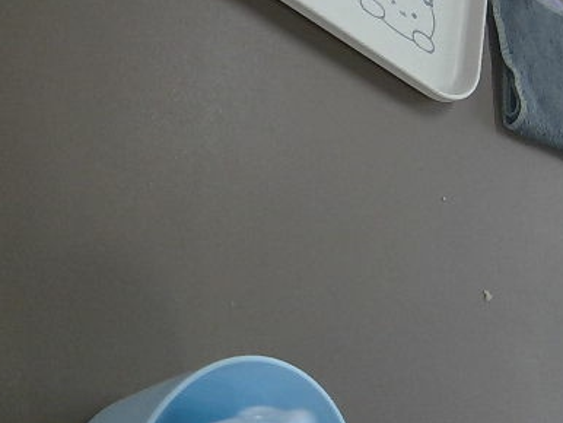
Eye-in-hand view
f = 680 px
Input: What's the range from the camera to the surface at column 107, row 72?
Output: Around 288 mm.
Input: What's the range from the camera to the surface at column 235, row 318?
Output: Around 295 mm.
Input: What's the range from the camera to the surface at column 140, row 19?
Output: Around 304 mm.
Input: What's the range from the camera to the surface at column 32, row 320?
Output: Around 248 mm.
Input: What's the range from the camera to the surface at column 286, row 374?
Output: Around 207 mm.
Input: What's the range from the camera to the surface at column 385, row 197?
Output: Around 362 mm.
